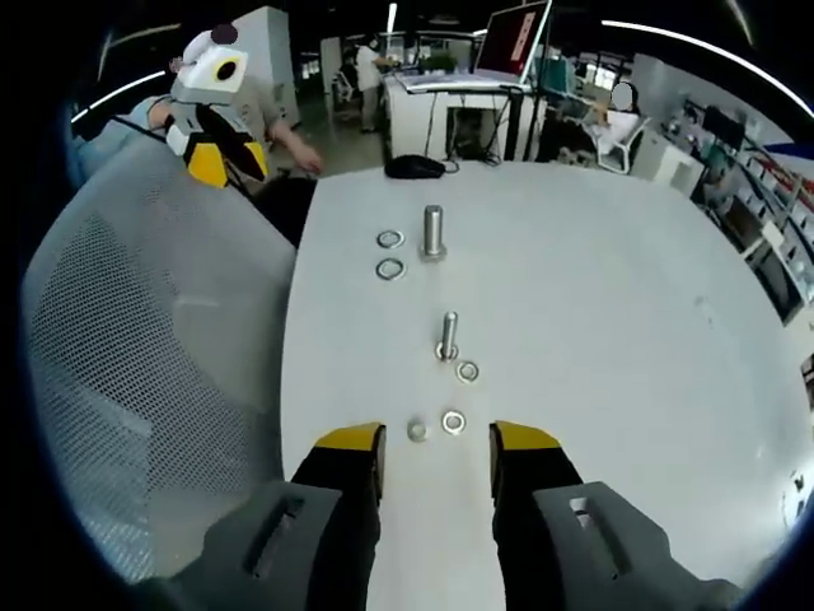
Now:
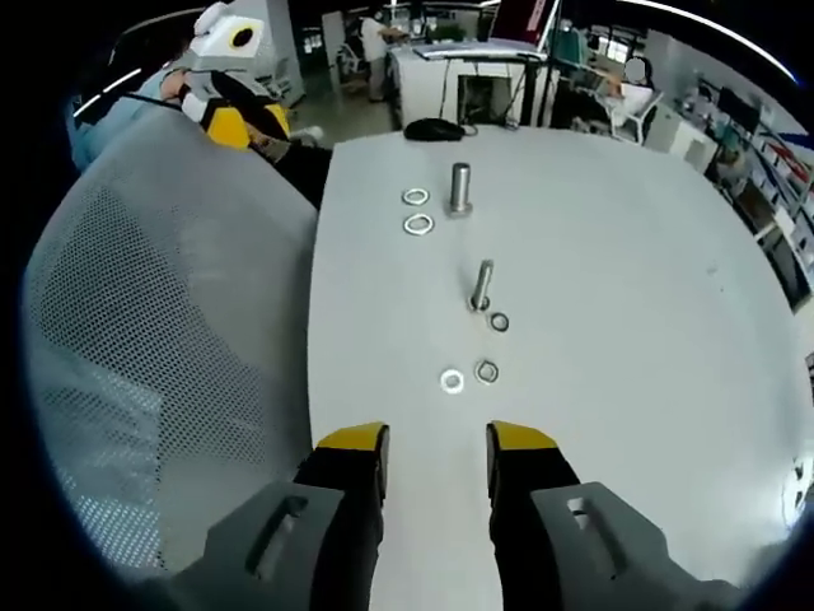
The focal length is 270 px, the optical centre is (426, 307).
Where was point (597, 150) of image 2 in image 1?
[581, 184]
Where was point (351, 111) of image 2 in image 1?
[344, 140]
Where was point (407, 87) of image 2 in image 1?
[397, 118]
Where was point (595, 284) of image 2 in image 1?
[571, 327]
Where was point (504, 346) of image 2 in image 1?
[472, 396]
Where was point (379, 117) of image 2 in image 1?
[370, 148]
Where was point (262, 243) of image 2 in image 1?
[240, 283]
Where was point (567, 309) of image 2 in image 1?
[540, 355]
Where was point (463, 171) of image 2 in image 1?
[435, 214]
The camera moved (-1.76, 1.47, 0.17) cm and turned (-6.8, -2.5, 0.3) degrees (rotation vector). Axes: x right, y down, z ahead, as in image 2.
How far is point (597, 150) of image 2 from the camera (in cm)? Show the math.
Match in image 1: (581, 184)
Lens distortion: too large to triangulate
Estimated depth ≈ 43.2 cm
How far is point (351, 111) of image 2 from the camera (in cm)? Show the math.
Match in image 1: (344, 140)
Lens distortion: too large to triangulate
Estimated depth ≈ 262.6 cm
